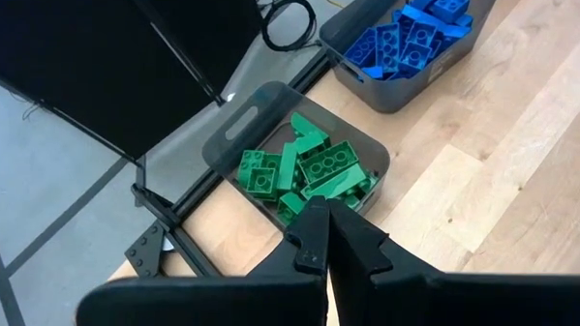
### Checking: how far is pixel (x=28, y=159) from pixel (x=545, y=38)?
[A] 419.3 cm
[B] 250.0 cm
[B]

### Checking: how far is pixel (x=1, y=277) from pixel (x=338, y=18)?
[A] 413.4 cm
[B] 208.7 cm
[B]

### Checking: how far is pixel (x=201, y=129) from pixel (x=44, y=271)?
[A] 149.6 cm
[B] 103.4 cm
[B]

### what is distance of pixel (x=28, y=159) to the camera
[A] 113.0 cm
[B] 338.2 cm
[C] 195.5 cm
[C]

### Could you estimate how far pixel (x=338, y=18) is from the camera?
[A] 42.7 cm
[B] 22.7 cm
[A]

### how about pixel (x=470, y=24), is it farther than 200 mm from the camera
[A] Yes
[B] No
[A]

